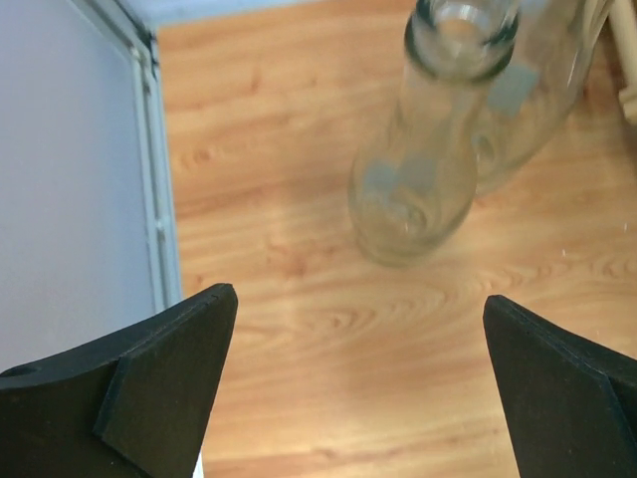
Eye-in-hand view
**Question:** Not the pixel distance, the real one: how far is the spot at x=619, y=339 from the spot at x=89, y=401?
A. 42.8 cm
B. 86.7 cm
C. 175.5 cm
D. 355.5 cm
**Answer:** A

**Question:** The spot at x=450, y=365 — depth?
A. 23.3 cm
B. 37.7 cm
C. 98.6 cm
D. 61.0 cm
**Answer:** B

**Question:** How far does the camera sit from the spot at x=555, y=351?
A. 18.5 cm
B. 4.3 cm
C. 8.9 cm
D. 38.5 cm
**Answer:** C

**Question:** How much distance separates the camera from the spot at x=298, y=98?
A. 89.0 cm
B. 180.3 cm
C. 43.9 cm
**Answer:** C

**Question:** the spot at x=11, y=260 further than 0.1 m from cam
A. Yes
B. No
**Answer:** A

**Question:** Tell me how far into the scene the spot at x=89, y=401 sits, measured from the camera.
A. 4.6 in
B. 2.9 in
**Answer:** B

